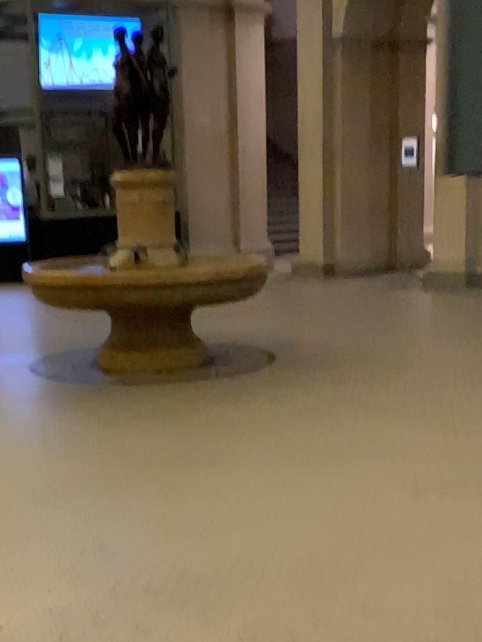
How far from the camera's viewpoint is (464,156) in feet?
2.16

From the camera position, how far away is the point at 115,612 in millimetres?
3626

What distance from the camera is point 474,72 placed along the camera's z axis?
0.66 m

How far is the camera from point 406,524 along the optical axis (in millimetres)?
4478

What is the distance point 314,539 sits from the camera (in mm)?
4316
